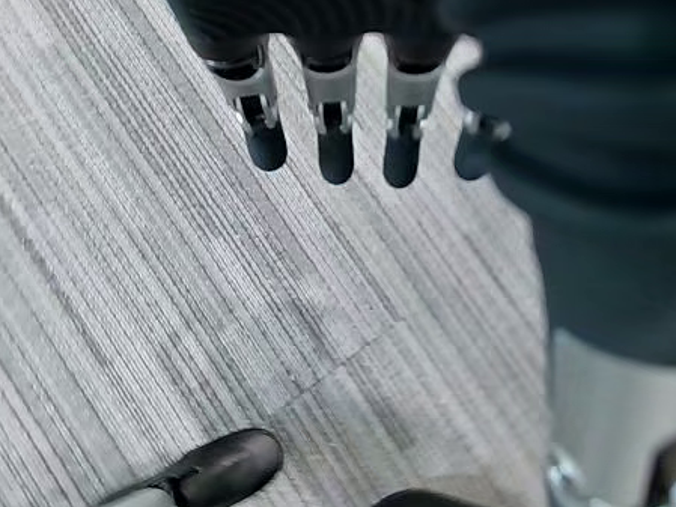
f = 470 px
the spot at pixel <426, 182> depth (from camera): 58.1 cm
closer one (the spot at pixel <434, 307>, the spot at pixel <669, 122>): The spot at pixel <669, 122>
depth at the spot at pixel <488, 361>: 53.5 cm
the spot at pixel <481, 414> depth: 52.1 cm
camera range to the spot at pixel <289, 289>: 54.0 cm
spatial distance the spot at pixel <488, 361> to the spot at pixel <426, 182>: 23.1 cm
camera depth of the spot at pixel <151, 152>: 56.1 cm
